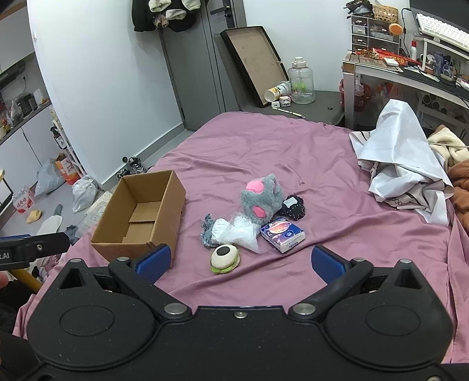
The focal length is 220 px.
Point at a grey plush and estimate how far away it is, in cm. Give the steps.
Location: (269, 200)
Edge pixels: (244, 212), (282, 191)
Size in the image = √((282 - 244)² + (212 - 191)²) = 43 px
Real size ≈ 8.4 cm
Depth = focal length · real size / size in the image = 220 · 8.4 / 43 = 43.0 cm
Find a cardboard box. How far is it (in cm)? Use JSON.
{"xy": [140, 217], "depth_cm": 50.7}
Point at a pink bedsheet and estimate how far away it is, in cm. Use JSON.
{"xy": [311, 159], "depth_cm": 56.3}
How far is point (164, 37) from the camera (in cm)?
131.0
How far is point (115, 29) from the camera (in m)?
1.000
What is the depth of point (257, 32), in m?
0.961
